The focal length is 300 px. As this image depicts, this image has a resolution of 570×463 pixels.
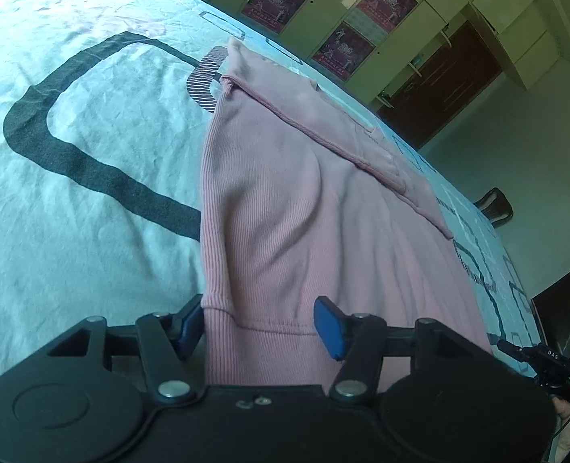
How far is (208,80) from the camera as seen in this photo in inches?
11.82

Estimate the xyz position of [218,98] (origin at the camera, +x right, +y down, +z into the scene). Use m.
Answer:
(-0.066, -0.135, 0.282)

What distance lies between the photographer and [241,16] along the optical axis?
82.46 inches

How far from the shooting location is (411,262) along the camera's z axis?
1.116 feet

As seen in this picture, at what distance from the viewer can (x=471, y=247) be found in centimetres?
67.7

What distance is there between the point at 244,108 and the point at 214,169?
12.5 centimetres

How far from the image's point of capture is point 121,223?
0.142 meters

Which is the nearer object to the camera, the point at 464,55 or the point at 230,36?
the point at 230,36

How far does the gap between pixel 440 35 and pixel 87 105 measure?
328.6cm

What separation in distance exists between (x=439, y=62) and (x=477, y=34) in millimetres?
661

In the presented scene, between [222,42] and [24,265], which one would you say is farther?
[222,42]

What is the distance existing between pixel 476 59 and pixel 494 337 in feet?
12.047

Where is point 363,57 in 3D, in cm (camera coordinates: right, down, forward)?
(74.7, -161.1, 240.5)

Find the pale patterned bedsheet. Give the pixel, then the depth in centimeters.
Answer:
(69, 127), 14.7 centimeters

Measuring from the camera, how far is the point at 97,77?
0.187 m

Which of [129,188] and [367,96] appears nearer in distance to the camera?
[129,188]

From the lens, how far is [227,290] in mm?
151

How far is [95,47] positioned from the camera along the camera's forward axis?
0.207 metres
